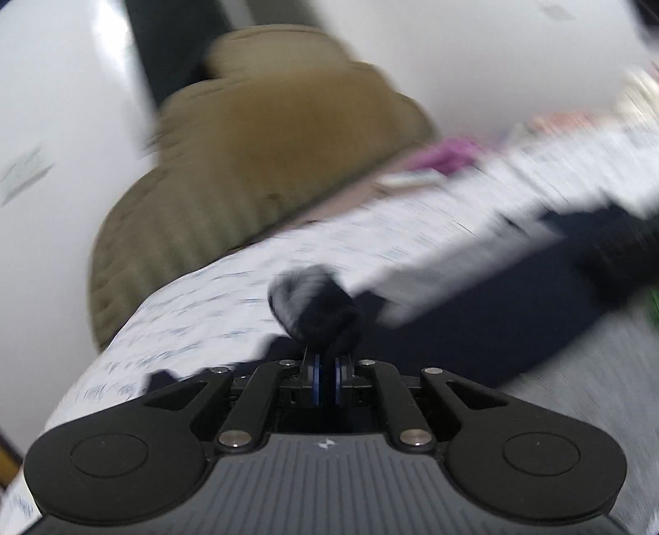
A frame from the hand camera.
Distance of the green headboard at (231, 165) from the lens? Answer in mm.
862 mm

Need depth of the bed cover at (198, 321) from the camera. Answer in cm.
38.9 cm

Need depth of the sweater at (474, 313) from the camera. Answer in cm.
20.4 cm

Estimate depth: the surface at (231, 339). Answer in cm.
31.4 cm

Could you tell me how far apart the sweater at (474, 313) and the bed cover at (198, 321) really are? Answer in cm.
33.7 cm

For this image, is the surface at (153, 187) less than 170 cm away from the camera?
Yes

